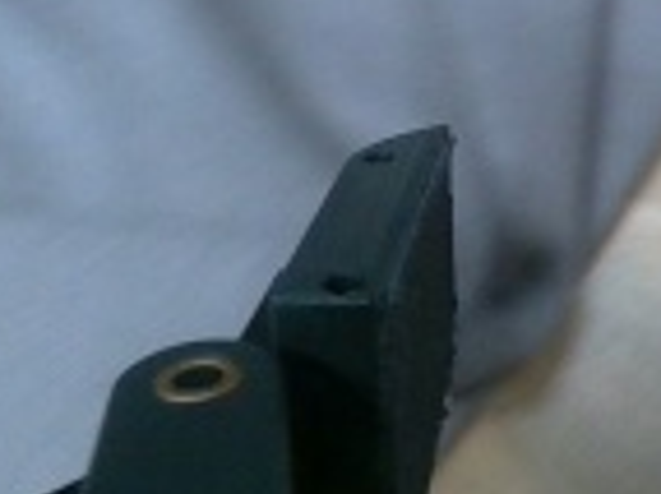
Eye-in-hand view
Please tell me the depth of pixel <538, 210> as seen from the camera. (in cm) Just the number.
12.4
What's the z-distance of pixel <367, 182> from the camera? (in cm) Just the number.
8.8
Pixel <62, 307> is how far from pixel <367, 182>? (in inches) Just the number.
1.6
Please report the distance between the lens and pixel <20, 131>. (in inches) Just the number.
5.7
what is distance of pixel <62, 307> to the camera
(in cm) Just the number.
11.2
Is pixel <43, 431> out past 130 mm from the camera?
No
